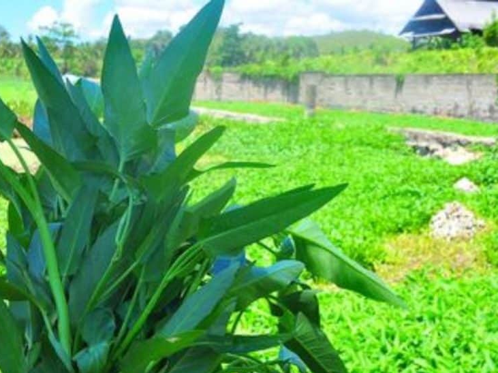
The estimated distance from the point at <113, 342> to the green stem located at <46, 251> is 7.8 centimetres.
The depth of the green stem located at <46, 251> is 94.1 centimetres.
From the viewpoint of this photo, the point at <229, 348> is 97.0 centimetres away.
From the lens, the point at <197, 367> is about 96.3 centimetres away.
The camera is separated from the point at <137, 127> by 94.8 centimetres.
